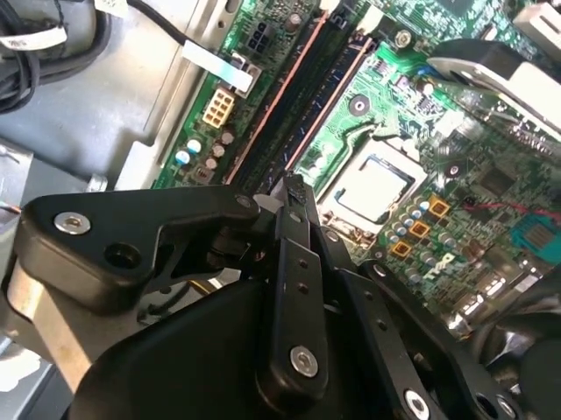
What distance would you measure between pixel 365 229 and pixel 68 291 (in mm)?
192

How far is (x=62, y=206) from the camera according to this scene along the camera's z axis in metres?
0.071

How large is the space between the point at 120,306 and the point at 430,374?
8.0 centimetres

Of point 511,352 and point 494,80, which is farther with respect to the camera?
point 511,352

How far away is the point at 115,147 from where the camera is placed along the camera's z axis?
0.718 feet

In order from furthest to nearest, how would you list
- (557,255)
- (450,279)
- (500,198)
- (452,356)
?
(450,279) > (500,198) > (557,255) > (452,356)

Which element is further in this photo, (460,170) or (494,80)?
(460,170)

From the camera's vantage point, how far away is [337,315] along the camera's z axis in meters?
0.089

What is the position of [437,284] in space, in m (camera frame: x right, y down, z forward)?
(0.120, 0.057, 0.260)

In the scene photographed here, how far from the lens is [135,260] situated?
0.071m

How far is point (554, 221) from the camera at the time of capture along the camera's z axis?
22.0 centimetres

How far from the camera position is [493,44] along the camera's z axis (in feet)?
0.405

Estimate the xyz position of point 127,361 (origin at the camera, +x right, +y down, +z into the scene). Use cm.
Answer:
(-2.4, 2.4, 5.5)

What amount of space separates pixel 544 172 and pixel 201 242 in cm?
22.7

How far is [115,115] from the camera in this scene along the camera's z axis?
210 millimetres

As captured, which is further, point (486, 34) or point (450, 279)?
point (450, 279)

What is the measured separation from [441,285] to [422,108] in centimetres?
13.9

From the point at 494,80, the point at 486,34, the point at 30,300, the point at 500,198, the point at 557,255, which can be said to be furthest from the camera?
the point at 500,198

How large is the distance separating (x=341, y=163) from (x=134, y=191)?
0.470 ft

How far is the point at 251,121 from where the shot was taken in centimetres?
19.0

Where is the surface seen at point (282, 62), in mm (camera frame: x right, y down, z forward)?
(2, -77, 181)

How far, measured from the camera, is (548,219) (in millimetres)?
224

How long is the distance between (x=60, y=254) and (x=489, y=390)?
0.099 m
